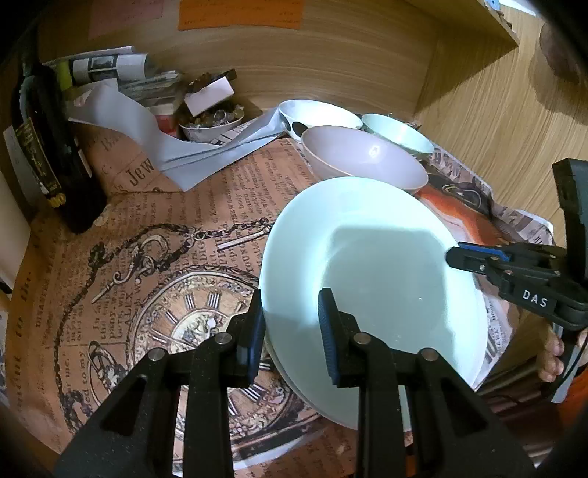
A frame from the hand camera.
[request] The large lilac-grey bowl at [364, 154] — depth? Reply in plain English.
[reply] Roughly 0.300 metres from the viewpoint.
[request] Am I right that the mint bowl at [399, 132] is closer to the camera than the pale mint plate at [371, 265], or not? (yes/no)
[reply] no
[request] Give the depth of the white bowl at [316, 114] relative to the camera. Reply in plain English.
[reply] I'd estimate 0.386 metres.
[request] Can you tell if the point at [159, 188] is closer to the camera than the point at [216, 60]? (yes/no)
[reply] yes
[request] Which one is farther, camera-wise: the point at [301, 278] or the point at [174, 249]? Reply in plain English.
[reply] The point at [174, 249] sits farther back.
[request] Let me know the depth of the point at [233, 353]. Reply in plain English.
[reply] Estimated at 0.072 metres.
[request] How much is the distance from the mint bowl at [399, 132] to the large lilac-grey bowl at [364, 154]? Reply in plain English.
[reply] Close to 0.175 metres.
[request] How far does the point at [380, 356] lie from the point of view of this shot? Reply in plain English.
[reply] 0.065 metres from the camera.
